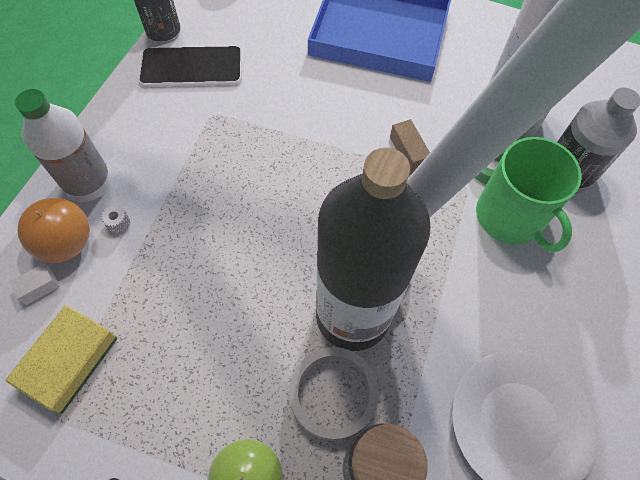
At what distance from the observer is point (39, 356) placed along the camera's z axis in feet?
1.869

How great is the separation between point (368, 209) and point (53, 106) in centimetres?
40.7

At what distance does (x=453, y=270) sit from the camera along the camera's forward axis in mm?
653

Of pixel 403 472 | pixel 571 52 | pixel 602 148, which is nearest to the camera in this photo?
pixel 571 52

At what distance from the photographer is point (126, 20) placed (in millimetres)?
1775

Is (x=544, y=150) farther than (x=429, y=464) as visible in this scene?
Yes

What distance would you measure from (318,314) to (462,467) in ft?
0.714

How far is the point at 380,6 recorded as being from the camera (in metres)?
0.841

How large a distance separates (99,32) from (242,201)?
54.34 inches

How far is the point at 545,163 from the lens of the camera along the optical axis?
0.642m

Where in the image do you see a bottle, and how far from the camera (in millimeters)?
(368, 250), 386 millimeters

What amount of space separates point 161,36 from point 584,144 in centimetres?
59.9

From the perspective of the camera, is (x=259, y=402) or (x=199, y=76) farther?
(x=199, y=76)

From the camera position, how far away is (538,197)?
689mm

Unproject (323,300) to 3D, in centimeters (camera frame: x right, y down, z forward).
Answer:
(0.3, 5.8, 51.3)

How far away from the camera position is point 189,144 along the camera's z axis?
2.386 feet

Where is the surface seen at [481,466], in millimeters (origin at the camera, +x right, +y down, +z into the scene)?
(164, 230, 544)

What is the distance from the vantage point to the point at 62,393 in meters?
0.555
